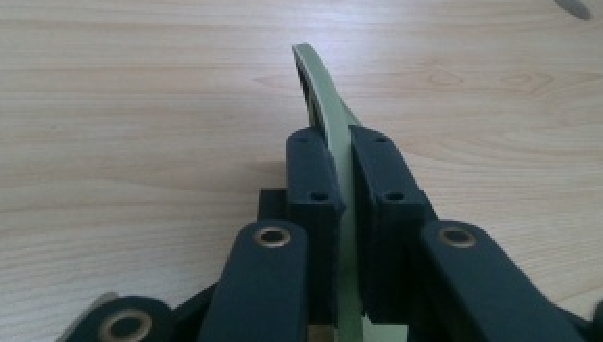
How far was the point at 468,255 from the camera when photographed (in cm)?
7.0

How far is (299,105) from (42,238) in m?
0.143

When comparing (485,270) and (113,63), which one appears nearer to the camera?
(485,270)

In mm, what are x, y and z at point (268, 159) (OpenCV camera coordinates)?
(-17, -6, 226)

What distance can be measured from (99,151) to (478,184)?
20.4 centimetres

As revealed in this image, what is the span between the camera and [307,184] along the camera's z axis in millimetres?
85

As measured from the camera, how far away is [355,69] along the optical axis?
29.0 cm

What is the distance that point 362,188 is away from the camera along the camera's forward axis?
8.9 cm

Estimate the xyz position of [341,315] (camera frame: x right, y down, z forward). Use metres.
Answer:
(0.007, 0.027, 0.087)

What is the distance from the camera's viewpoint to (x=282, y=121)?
0.798ft

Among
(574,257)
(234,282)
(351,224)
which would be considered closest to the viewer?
(234,282)

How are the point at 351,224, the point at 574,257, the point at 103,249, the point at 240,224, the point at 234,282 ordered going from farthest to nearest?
the point at 574,257, the point at 240,224, the point at 103,249, the point at 351,224, the point at 234,282

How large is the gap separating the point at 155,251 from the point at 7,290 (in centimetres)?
5.2

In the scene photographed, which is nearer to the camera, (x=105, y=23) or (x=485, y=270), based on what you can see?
(x=485, y=270)

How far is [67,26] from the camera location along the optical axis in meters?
0.232

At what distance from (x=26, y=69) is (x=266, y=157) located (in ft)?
0.401

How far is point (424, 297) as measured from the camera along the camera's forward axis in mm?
76

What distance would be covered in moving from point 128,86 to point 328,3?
0.168 meters

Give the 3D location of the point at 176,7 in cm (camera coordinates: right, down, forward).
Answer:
(-7.6, -10.0, 26.8)

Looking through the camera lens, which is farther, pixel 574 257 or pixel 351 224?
pixel 574 257

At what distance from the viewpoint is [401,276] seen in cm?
8.3

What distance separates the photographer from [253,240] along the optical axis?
7.2 centimetres

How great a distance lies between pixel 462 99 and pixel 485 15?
0.133 metres
